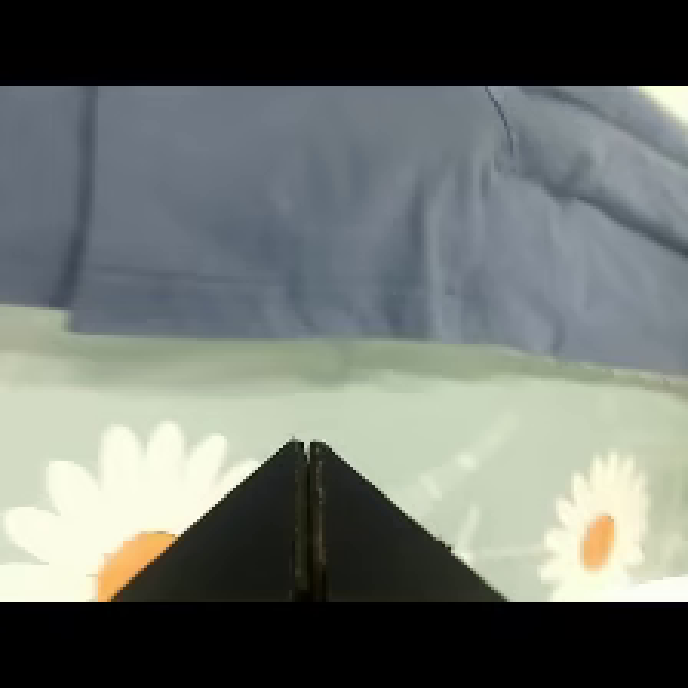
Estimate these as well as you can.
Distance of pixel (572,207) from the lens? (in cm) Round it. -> 41 cm
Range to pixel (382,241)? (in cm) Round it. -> 33 cm
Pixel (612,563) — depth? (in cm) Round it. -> 49 cm
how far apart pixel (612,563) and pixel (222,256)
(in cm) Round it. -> 36 cm
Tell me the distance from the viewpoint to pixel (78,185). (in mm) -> 241 mm
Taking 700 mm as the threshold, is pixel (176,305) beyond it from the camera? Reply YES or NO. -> NO
